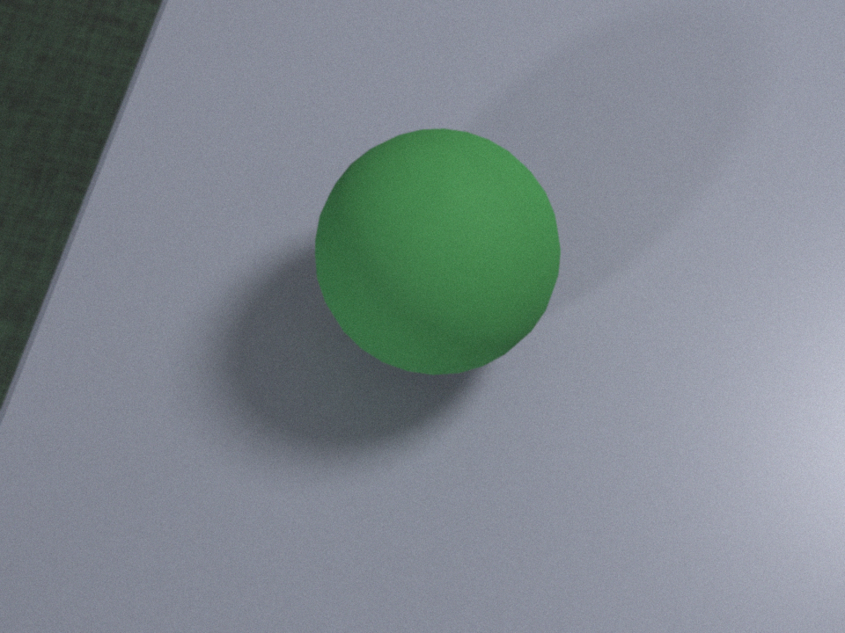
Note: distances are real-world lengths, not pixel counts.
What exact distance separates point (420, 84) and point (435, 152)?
0.077m

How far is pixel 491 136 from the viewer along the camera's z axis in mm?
402

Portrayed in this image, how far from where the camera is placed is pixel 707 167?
15.85 inches

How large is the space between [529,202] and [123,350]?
0.106m

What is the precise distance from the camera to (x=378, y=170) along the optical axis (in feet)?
1.102

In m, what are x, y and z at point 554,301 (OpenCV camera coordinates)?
(0.033, -0.004, 0.383)

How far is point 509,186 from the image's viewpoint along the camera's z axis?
33.4 centimetres

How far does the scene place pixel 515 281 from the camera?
1.090 feet

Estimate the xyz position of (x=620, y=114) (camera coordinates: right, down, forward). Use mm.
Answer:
(53, -54, 408)

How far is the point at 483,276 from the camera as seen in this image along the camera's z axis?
0.328 meters

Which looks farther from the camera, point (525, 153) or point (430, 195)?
point (525, 153)

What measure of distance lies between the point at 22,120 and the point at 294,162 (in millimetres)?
1093

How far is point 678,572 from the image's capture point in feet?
1.163

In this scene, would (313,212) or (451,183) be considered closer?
(451,183)

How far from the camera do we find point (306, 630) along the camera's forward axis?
1.124 ft

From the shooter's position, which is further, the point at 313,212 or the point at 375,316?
the point at 313,212

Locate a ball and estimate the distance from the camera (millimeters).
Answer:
(437, 251), 325 millimeters

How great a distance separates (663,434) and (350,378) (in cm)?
7.7
